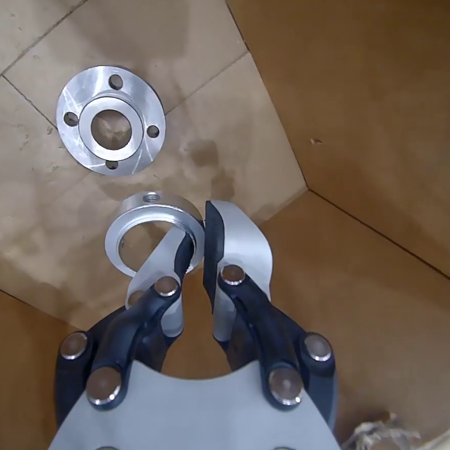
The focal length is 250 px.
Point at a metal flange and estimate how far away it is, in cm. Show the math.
Position in the image: (111, 126)
Opposite edges: (56, 121), (165, 121)
Span in the image = 165 - 56 = 109 px
Real span ≈ 5.4 cm
Distance = focal length × real span / span in the image = 250 × 5.4 / 109 = 12.4 cm
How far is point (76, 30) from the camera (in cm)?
11.1
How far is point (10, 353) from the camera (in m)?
0.145
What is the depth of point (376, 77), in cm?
7.4
